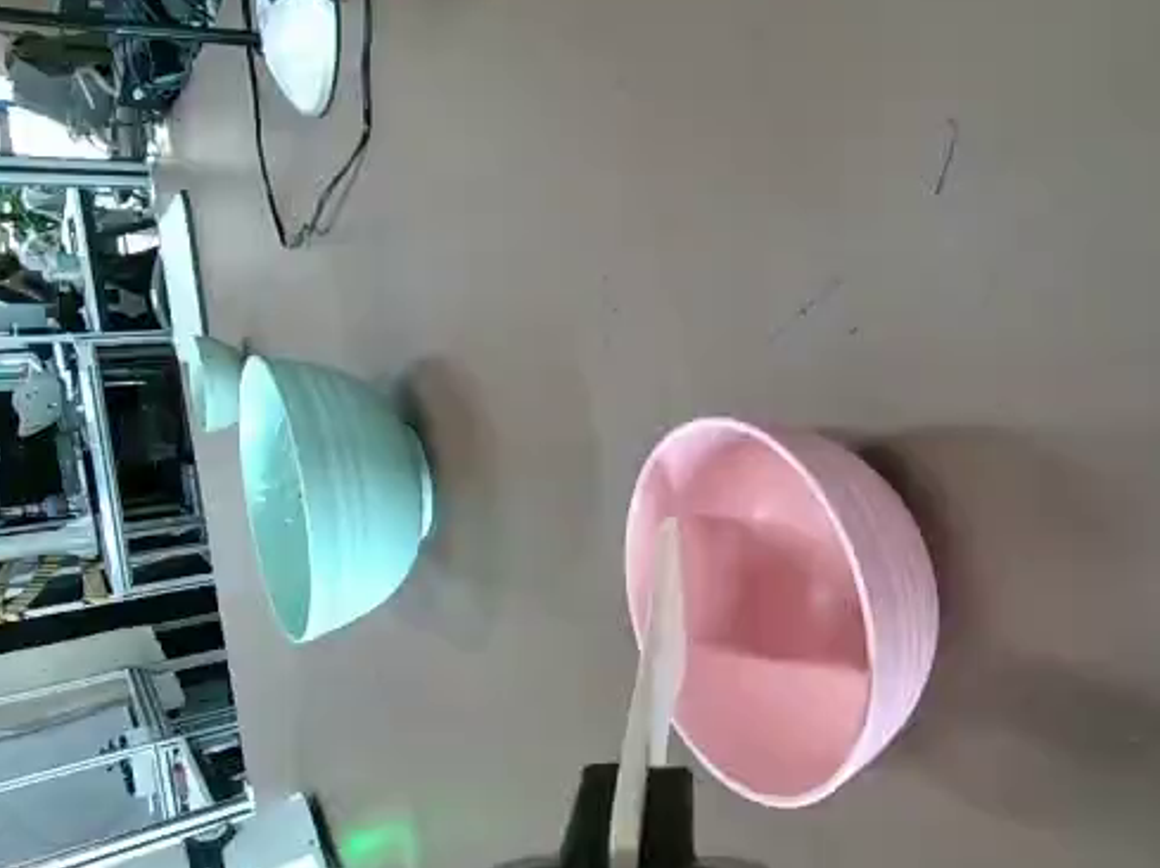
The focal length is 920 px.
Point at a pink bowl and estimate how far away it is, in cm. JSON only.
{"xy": [805, 563], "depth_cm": 31.7}
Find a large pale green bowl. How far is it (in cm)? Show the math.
Pixel: (330, 466)
Opposite edges: (318, 367), (360, 615)
Size in the image = sqrt((360 - 318)^2 + (615 - 367)^2) = 252 px
Actual size: about 16.6 cm
Distance from the camera = focal length * actual size / size in the image = 920 * 16.6 / 252 = 60.6 cm
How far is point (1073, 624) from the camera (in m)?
0.25
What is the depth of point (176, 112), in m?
1.30
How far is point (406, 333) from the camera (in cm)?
65.4
